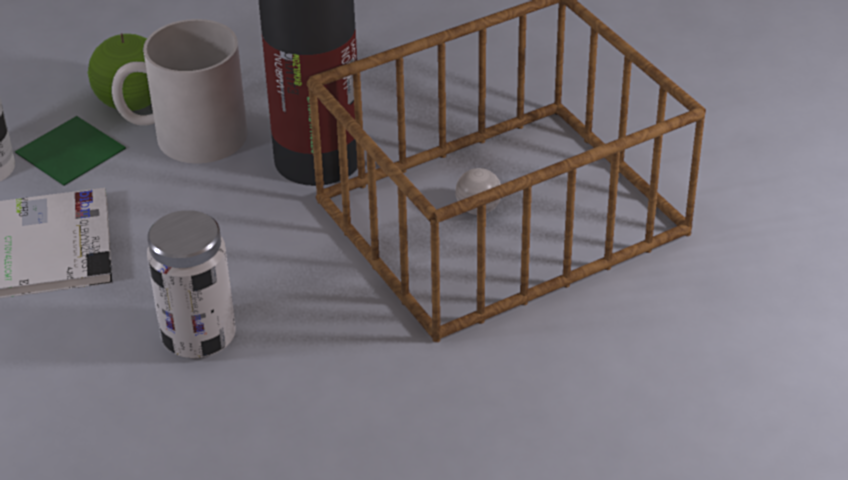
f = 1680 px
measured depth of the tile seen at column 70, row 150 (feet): 5.5
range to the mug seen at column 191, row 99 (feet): 5.3
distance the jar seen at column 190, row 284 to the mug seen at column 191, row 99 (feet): 0.9
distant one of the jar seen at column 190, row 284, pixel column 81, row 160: pixel column 81, row 160
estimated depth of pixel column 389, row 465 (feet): 4.5
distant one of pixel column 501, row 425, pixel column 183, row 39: pixel column 183, row 39
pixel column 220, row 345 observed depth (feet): 4.8
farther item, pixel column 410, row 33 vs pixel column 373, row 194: pixel column 410, row 33
